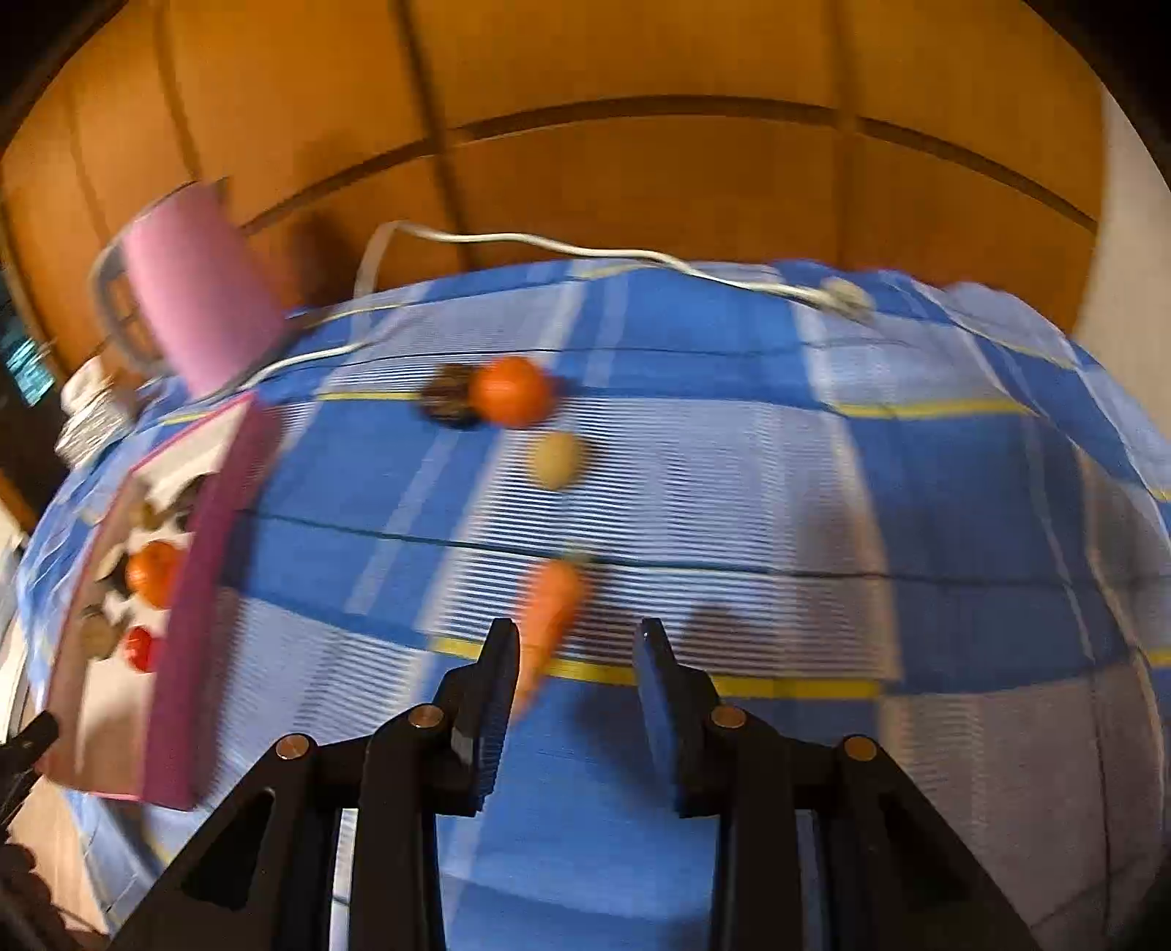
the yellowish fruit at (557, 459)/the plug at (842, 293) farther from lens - the plug
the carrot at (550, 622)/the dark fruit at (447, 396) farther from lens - the dark fruit
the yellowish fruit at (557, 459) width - 3 centimeters
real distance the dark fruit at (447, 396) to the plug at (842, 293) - 28 centimeters
